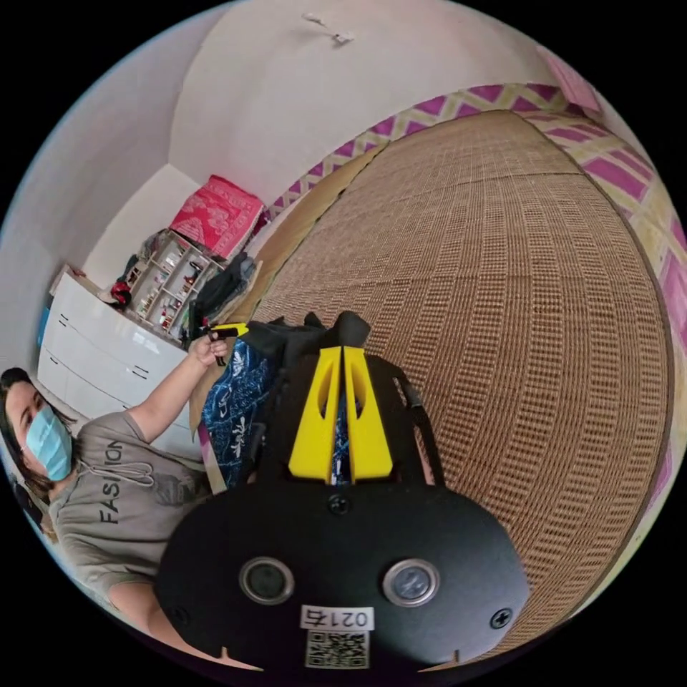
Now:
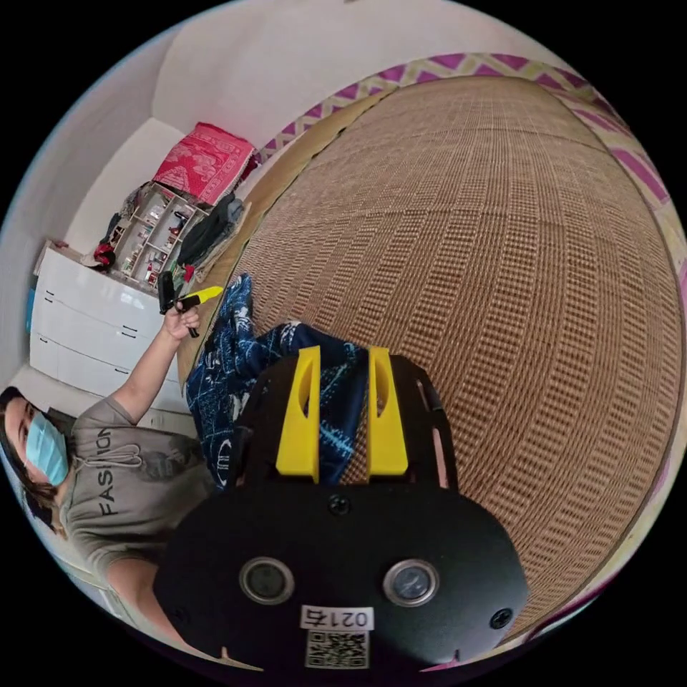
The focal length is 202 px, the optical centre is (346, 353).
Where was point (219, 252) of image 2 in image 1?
[232, 308]
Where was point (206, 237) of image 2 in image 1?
[221, 292]
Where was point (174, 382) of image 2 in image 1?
[185, 428]
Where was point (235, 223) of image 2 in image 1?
[248, 281]
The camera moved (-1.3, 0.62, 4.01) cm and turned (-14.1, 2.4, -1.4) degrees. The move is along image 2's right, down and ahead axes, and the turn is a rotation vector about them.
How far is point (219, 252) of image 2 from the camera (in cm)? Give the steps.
Match in image 1: (232, 308)
Lens distortion: too large to triangulate
Depth: about 66.5 cm
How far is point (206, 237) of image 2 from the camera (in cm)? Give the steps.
Match in image 1: (221, 292)
Lens distortion: too large to triangulate
Depth: about 64.3 cm
